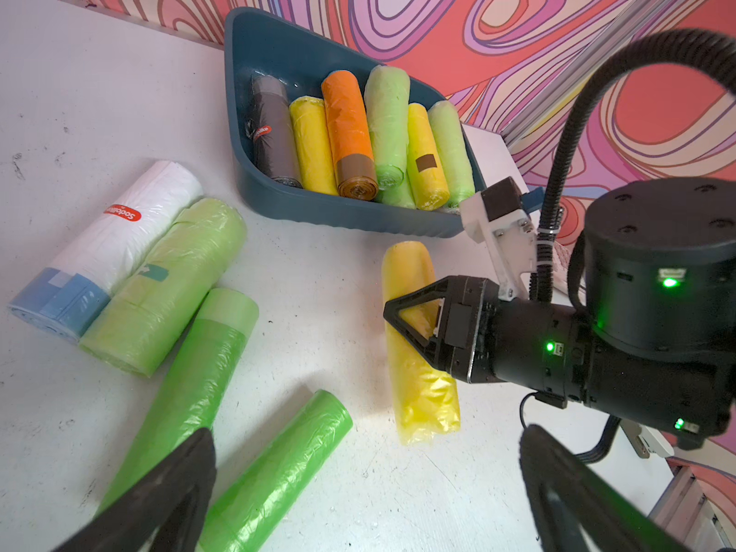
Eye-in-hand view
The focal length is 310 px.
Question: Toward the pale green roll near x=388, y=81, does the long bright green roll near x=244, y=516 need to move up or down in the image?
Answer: Up

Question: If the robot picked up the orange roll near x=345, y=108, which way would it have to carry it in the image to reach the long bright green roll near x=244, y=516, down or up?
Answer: Down

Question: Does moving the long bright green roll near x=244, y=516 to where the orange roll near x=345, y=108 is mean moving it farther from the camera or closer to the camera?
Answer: Farther

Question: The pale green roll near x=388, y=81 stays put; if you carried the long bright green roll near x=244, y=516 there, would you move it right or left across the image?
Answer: Right

